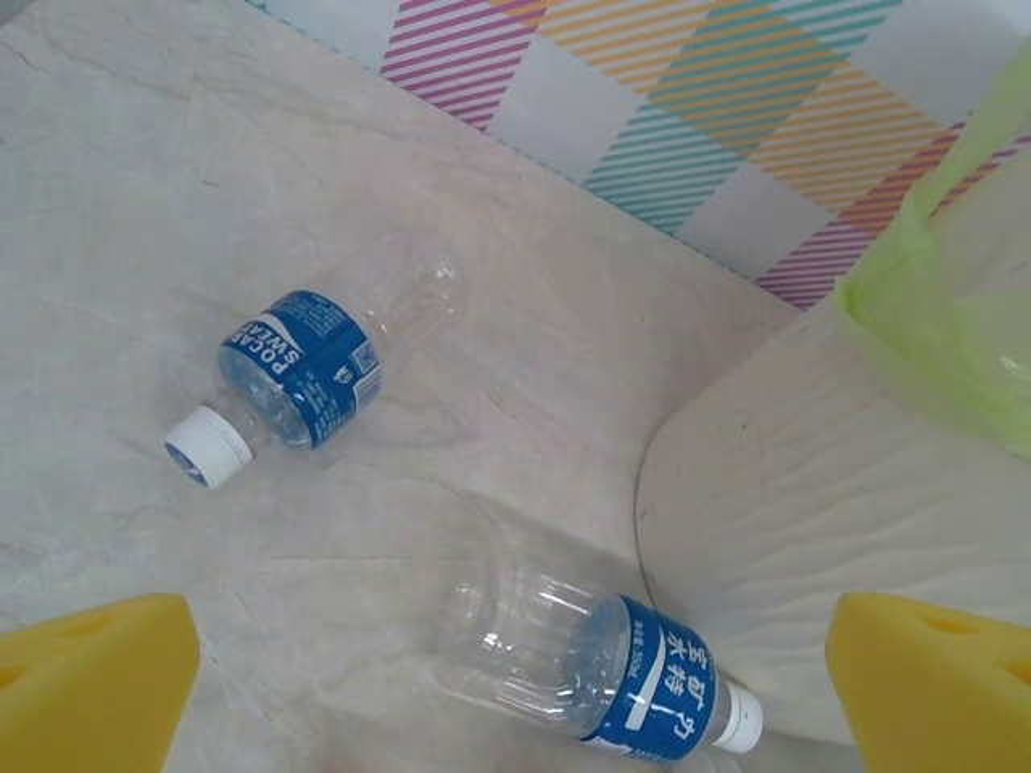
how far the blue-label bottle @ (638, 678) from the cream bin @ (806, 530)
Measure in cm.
9.5 centimetres.
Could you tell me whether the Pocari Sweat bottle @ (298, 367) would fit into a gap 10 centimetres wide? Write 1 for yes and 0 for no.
1
